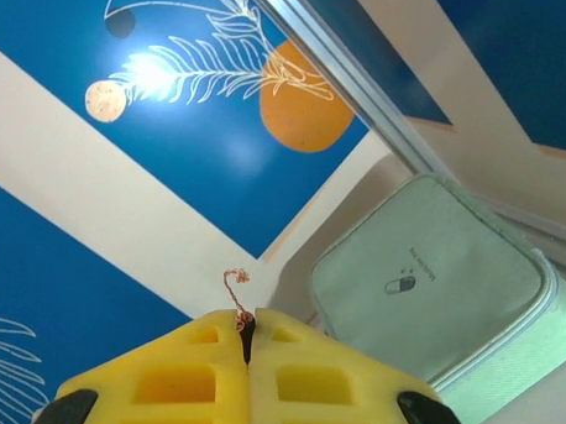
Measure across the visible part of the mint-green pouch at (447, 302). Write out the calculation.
Real size: about 26.0 cm
Edge pixels: (354, 227), (540, 377)
Size in pixels = sqrt((540 - 354)^2 + (377 - 227)^2) = 239 px
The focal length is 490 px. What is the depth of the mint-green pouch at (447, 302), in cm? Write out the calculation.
Distance = focal length * real size / size in pixels = 490 * 26.0 / 239 = 53.3 cm
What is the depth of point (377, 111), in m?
0.681
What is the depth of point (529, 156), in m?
0.511
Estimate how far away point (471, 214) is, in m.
0.531
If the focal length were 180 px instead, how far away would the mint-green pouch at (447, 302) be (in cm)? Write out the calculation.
Distance = focal length * real size / size in pixels = 180 * 26.0 / 239 = 19.6 cm
